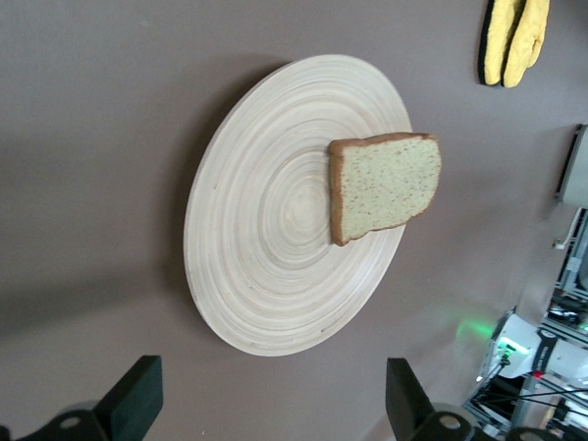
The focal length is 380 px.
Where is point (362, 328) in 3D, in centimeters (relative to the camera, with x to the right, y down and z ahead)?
(10.2, 16.1, 56.5)

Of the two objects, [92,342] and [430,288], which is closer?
[92,342]

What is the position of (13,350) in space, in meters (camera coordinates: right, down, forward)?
(-0.182, 0.084, 0.247)

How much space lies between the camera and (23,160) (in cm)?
22.1

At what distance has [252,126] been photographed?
11.67 inches

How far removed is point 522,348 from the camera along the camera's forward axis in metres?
1.12

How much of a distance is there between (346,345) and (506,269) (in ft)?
2.35

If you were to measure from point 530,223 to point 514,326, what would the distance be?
33.2 centimetres

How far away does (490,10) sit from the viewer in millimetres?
537

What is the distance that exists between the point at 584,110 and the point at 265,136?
123.7 centimetres

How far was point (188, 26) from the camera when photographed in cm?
26.3

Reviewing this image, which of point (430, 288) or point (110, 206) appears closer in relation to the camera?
point (110, 206)

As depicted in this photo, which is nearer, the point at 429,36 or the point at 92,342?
the point at 92,342

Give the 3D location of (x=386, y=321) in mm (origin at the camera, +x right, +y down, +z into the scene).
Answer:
(150, 164, 614)

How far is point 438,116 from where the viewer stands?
535 millimetres

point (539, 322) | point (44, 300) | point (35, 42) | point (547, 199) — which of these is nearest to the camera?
point (35, 42)

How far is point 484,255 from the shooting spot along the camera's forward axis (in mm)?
864

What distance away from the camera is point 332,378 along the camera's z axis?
0.55m

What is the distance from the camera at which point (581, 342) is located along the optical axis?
157.5cm

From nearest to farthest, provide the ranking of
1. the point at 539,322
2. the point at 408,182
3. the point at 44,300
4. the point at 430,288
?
the point at 44,300 → the point at 408,182 → the point at 430,288 → the point at 539,322

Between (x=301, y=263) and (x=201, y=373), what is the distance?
0.15 metres

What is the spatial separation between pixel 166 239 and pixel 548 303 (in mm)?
1898

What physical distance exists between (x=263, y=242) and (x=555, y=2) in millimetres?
761
